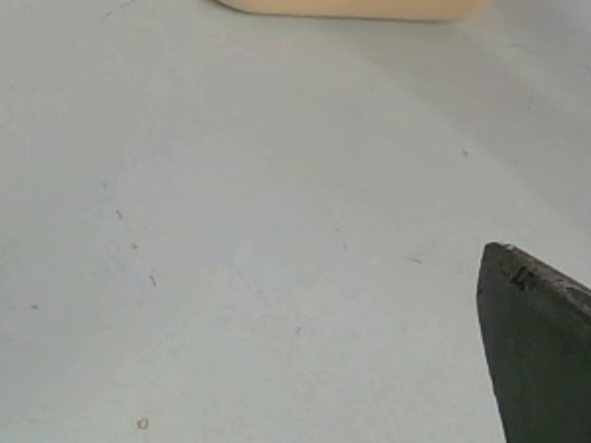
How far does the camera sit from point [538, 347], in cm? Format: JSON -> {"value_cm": 12.3}
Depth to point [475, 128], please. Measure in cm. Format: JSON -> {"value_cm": 44.2}
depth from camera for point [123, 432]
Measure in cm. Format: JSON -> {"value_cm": 29.8}
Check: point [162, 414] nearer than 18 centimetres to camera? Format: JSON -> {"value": false}
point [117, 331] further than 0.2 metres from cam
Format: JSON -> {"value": true}
